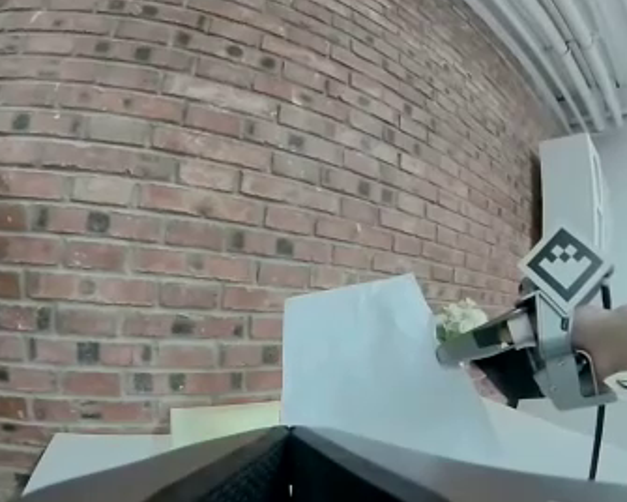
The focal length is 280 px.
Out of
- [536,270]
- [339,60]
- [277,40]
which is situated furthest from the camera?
[339,60]

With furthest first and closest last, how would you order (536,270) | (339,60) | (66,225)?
(339,60) → (66,225) → (536,270)

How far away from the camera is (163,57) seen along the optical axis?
1.613 ft

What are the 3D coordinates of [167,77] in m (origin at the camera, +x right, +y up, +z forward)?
(-0.285, 0.361, 0.496)

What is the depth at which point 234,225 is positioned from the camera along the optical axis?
556 millimetres

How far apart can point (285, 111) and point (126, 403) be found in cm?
70.6

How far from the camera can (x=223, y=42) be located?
1.822 feet

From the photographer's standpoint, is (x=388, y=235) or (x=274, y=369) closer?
(x=274, y=369)

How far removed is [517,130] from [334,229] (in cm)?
132.4

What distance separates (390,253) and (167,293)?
0.563 metres

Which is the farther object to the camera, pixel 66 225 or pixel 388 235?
pixel 388 235

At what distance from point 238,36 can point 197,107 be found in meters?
0.221

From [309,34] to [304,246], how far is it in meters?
0.563

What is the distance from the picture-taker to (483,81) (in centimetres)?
113.3

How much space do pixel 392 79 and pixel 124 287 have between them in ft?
2.960

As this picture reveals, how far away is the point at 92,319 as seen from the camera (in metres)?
0.412

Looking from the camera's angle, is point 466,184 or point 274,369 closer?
point 274,369

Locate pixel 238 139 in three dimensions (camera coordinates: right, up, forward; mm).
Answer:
(-152, 235, 567)

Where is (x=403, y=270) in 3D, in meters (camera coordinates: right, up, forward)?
(0.256, -0.052, 0.788)

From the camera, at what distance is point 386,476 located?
6.0cm

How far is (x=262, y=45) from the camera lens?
1.977 ft

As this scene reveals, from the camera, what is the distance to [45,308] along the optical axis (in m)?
0.371

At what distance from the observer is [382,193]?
757mm
